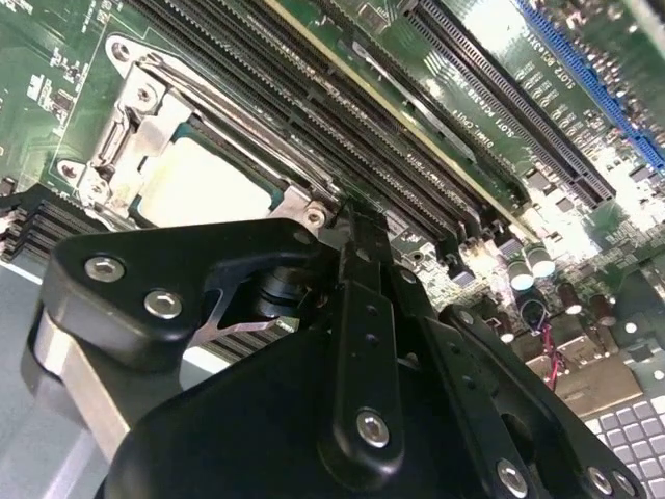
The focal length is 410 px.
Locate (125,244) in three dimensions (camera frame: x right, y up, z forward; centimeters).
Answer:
(-4.1, 0.0, 8.1)

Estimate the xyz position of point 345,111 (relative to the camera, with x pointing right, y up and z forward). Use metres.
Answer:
(0.005, 0.043, 0.132)

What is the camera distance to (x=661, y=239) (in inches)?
5.98

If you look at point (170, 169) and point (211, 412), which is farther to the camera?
point (170, 169)

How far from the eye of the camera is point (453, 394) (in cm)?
8.0

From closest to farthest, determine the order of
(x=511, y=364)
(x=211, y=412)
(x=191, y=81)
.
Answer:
(x=211, y=412) → (x=511, y=364) → (x=191, y=81)

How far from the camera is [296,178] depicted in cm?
14.9

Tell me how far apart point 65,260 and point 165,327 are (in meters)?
0.021

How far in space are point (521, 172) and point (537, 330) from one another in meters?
0.064

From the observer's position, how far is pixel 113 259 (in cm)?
7.6

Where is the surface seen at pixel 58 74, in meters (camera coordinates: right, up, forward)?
(-0.091, 0.058, 0.136)

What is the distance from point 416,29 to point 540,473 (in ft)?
0.373

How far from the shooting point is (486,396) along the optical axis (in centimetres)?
8.3

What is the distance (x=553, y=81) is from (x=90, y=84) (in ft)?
0.487

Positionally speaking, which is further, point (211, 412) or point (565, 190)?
point (565, 190)

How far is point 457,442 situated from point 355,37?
0.107 m

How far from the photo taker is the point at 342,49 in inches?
4.71

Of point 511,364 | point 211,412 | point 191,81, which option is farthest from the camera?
point 191,81

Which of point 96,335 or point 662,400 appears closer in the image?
point 96,335

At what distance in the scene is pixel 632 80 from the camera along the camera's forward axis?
0.250 feet

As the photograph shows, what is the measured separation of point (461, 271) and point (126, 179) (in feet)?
0.417

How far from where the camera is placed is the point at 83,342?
7.0 centimetres

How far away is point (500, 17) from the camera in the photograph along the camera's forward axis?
0.370 feet
